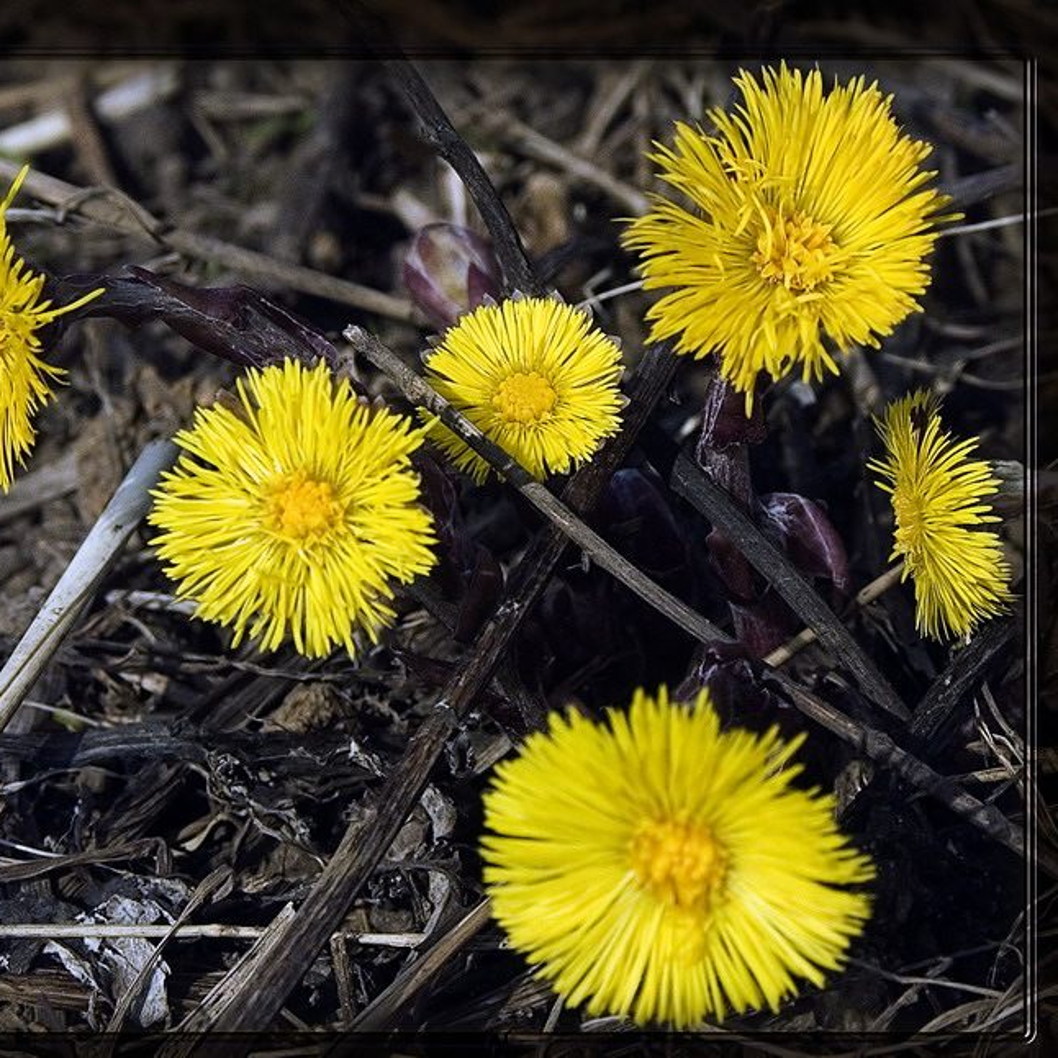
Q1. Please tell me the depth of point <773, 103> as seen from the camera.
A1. 167 millimeters

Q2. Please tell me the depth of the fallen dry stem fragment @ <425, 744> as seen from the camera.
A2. 170 millimeters

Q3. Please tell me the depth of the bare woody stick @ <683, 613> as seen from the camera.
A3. 177 millimeters

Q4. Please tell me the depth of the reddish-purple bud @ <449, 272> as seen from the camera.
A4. 205 millimeters

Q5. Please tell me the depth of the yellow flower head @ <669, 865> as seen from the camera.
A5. 154 millimeters

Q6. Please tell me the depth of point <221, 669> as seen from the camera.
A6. 204 millimeters

